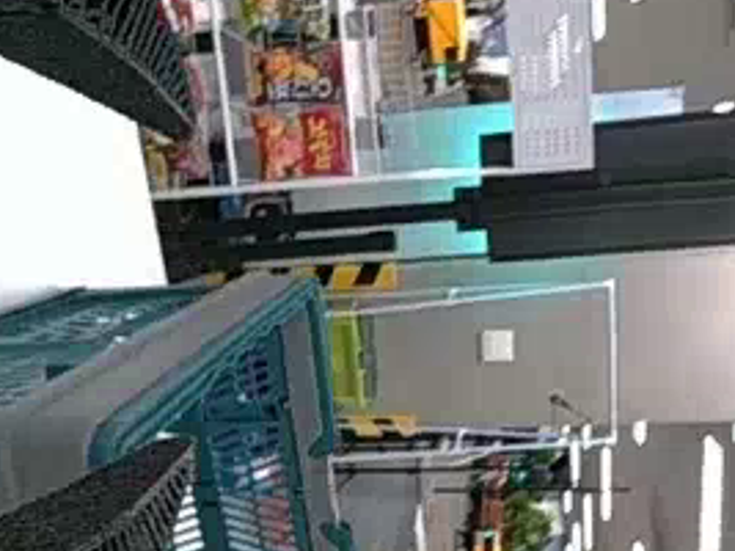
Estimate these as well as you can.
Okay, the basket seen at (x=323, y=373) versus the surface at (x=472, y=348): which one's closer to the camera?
the basket seen at (x=323, y=373)

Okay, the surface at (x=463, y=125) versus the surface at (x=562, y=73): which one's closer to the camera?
the surface at (x=562, y=73)

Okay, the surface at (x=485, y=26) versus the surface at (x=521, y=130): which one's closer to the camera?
the surface at (x=521, y=130)

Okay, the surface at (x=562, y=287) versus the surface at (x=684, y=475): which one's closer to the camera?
the surface at (x=562, y=287)

